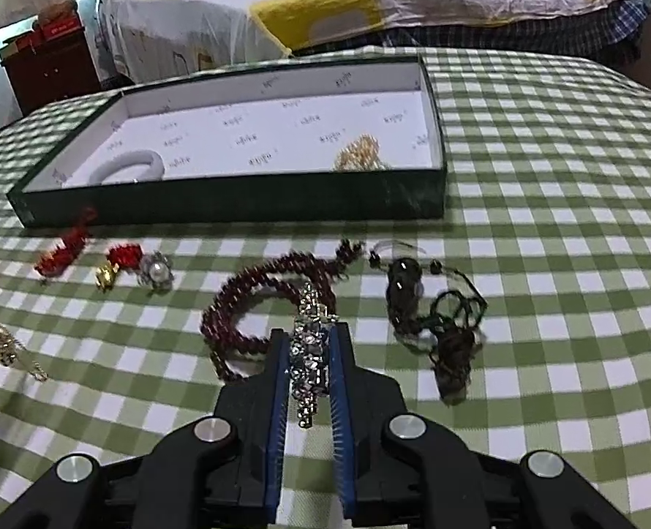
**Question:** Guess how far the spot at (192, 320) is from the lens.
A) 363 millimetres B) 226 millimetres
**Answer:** B) 226 millimetres

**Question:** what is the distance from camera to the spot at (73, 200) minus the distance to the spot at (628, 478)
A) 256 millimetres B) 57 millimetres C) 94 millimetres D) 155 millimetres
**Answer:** D) 155 millimetres

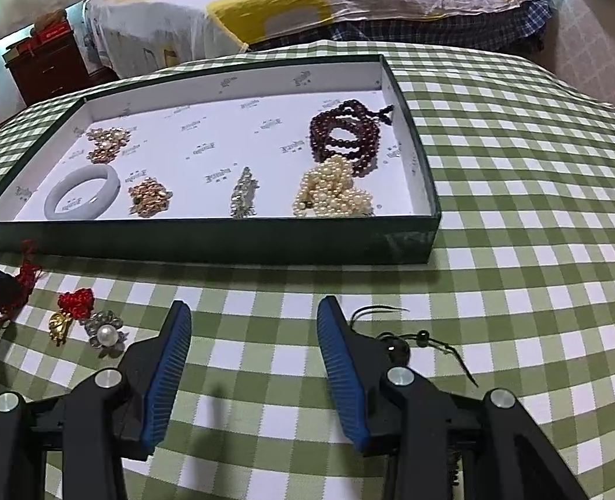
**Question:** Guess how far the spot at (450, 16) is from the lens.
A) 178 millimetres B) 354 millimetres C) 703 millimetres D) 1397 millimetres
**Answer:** C) 703 millimetres

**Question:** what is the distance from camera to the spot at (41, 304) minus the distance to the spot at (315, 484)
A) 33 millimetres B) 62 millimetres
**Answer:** B) 62 millimetres

